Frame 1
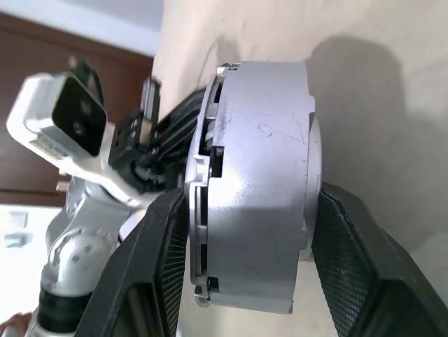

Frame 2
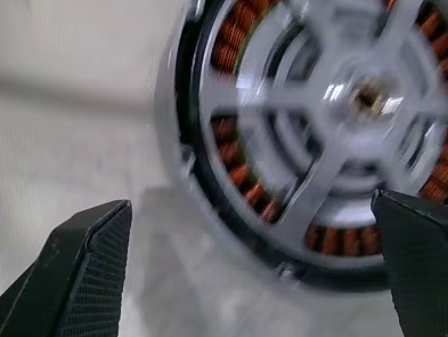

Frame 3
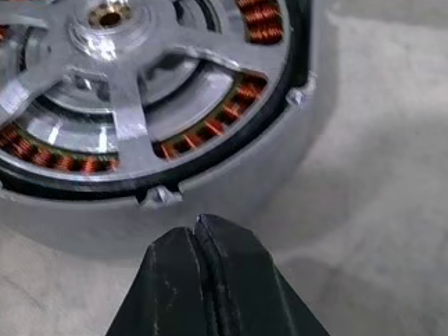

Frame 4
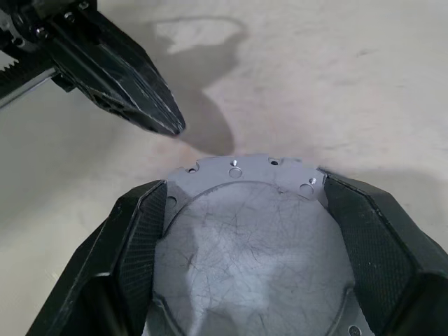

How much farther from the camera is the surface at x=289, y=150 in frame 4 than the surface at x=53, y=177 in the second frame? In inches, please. 1.5 inches
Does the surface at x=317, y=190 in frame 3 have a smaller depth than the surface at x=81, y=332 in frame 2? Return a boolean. false
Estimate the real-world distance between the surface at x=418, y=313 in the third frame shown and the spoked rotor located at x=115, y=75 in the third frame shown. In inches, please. 3.1 inches
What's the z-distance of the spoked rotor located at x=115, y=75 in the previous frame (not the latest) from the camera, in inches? 4.6 inches
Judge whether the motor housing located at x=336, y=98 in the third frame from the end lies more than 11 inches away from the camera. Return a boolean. false
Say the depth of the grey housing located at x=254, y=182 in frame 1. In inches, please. 3.2 inches
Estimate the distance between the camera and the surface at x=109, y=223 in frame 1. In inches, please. 9.2 inches
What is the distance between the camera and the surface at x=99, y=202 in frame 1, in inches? 8.8 inches
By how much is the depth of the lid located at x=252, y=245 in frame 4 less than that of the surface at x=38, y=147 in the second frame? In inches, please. 1.1 inches
